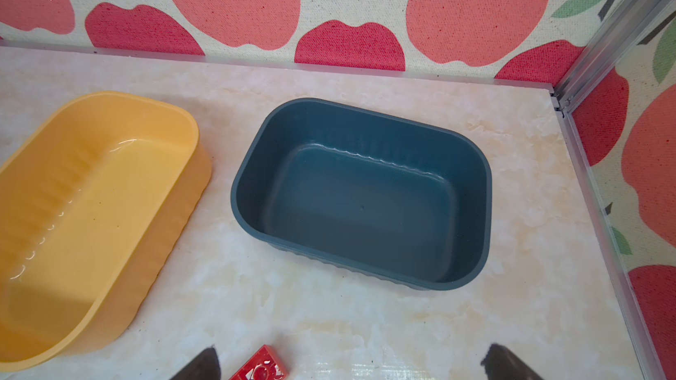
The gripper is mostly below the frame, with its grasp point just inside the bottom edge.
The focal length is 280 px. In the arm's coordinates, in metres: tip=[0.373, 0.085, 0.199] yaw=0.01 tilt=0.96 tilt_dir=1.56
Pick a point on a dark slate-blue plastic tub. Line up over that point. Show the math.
Dark slate-blue plastic tub: at (364, 189)
Where the gripper would land: (345, 363)
Error right in the picture ~ 0.022 m
Error up in the picture ~ 0.174 m
Picture right, in the arm's axes = (cos(yaw), sin(yaw)) = (cos(0.01), sin(0.01)) = (1.000, 0.010)
Picture up, in the arm's axes = (-sin(yaw), cos(yaw)) = (-0.010, 1.000)
Move = error right * picture right + error up * picture up = 0.022 * (1.000, 0.010) + 0.174 * (-0.010, 1.000) = (0.020, 0.174) m
Goal = tip + move = (0.373, 0.085) + (0.020, 0.174) = (0.393, 0.259) m
Distance to move = sqrt(0.020**2 + 0.174**2) = 0.175 m
Lined up to begin with (within 0.02 m)? 0.175 >= 0.02, so no
